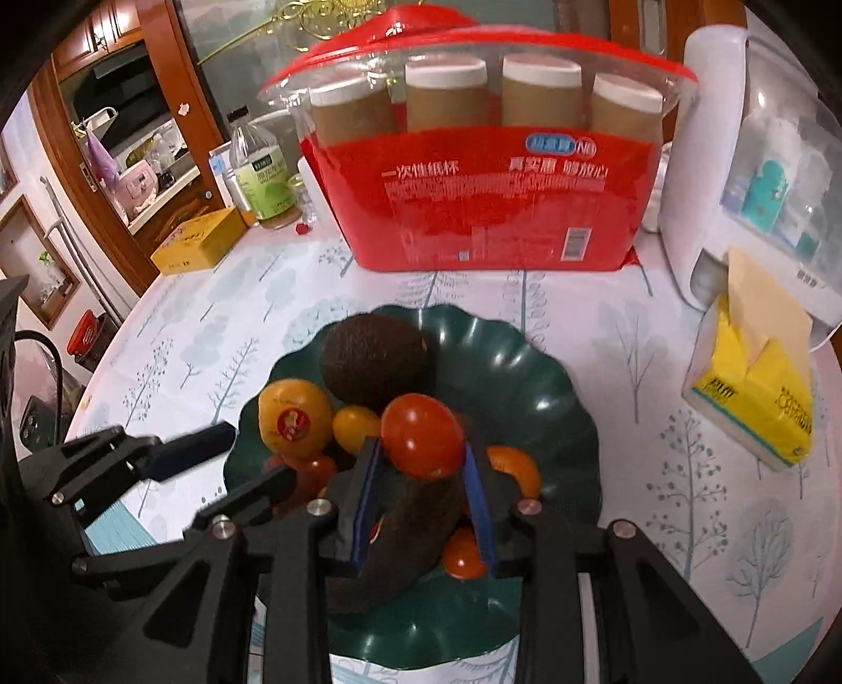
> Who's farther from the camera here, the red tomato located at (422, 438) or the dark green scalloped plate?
The dark green scalloped plate is more distant.
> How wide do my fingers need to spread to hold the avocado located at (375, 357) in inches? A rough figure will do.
Close to 3 inches.
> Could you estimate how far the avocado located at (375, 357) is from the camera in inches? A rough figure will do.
Its depth is about 7 inches.
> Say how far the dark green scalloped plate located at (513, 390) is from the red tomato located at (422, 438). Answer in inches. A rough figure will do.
Somewhere around 4 inches.
